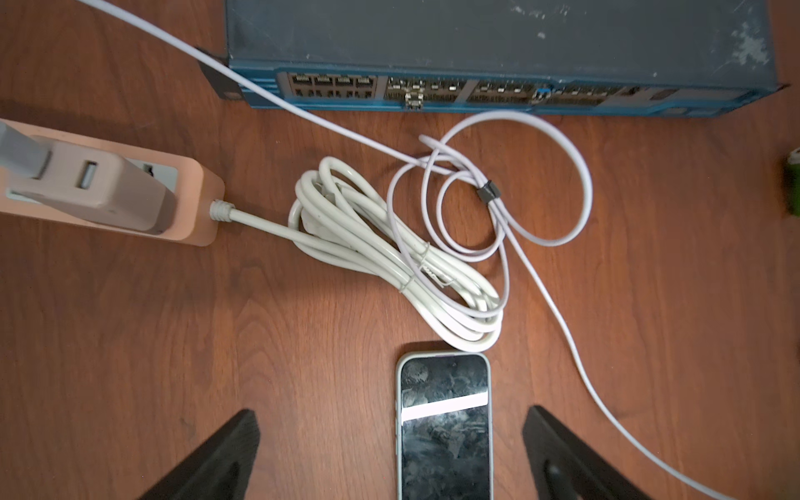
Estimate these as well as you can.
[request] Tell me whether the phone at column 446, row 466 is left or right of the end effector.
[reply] Looks like right.
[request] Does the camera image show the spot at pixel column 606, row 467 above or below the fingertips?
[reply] The spot at pixel column 606, row 467 appears below the fingertips in the camera image.
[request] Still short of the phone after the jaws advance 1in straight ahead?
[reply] yes
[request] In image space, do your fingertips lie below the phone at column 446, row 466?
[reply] No.
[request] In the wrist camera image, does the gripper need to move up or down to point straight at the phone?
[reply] Down, in the image.
